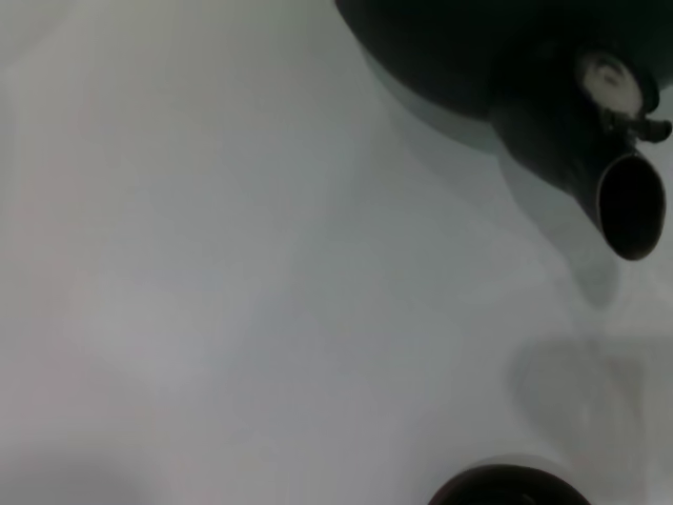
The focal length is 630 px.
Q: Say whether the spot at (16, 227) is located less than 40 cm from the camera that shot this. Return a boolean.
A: True
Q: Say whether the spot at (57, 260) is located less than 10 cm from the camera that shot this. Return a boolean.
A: False
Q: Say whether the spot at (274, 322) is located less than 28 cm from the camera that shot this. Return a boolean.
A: True
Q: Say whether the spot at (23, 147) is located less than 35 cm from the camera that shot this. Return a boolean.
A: True
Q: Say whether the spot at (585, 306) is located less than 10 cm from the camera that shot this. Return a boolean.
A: False
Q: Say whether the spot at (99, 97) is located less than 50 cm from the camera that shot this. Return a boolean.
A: True
